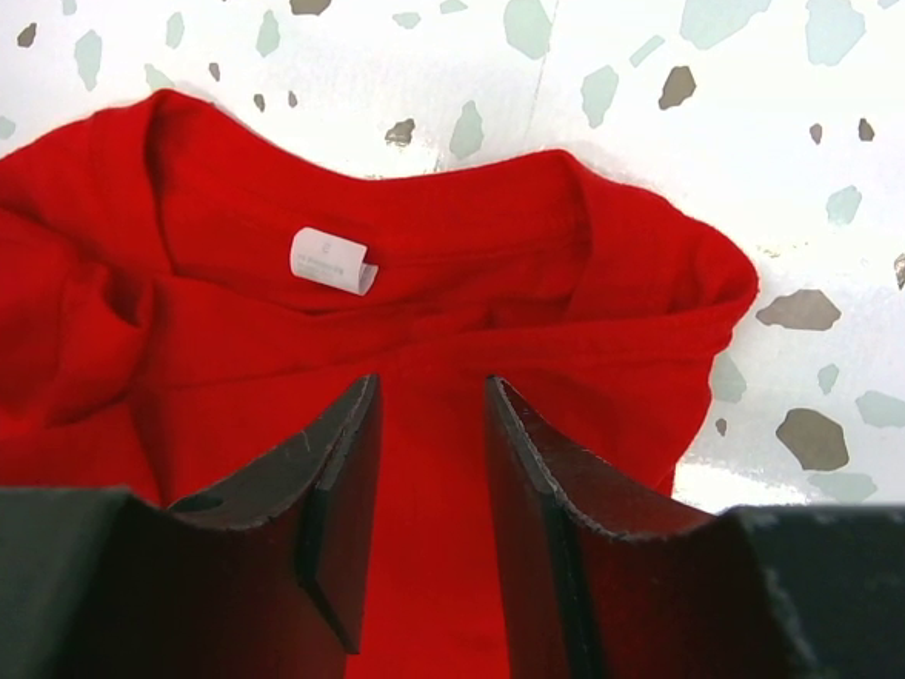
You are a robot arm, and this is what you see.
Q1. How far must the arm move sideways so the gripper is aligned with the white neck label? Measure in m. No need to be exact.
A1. 0.03 metres to the left

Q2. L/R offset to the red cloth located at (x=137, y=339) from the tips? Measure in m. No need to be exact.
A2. 0.10 metres to the left

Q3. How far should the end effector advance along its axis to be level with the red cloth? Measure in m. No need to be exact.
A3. 0.04 metres

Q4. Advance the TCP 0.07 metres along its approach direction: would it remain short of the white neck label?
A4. No

